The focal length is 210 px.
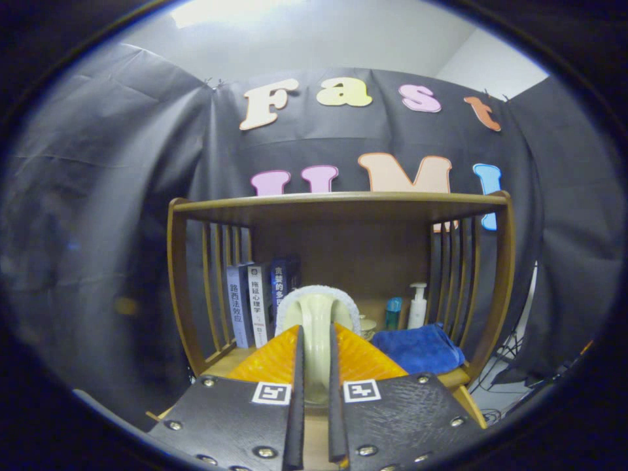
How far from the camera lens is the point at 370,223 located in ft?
1.965

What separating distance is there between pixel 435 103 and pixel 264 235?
94.5 cm

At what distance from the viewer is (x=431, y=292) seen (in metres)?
0.517

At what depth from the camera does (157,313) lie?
1.809 ft

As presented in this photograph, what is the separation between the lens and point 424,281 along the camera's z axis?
56.3 centimetres

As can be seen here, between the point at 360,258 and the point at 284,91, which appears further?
the point at 284,91

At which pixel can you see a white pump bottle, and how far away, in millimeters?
[417, 305], 480 millimeters

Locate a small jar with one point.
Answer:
(365, 324)

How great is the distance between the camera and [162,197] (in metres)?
0.602

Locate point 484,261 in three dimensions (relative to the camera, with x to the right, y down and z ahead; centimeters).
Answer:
(63.0, 10.4, 60.3)

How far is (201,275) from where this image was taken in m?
0.688

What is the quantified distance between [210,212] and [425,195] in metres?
0.339

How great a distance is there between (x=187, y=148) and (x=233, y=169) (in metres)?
0.242

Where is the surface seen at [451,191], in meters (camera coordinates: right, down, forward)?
(0.478, -0.181, 0.627)

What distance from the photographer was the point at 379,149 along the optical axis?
67.5 cm

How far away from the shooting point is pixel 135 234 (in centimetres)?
48.6

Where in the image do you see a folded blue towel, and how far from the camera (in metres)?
(418, 348), 0.342 metres

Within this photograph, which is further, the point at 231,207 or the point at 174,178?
the point at 174,178

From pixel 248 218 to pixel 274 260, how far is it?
0.118 meters

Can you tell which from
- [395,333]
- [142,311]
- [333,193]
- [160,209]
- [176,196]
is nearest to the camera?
[333,193]
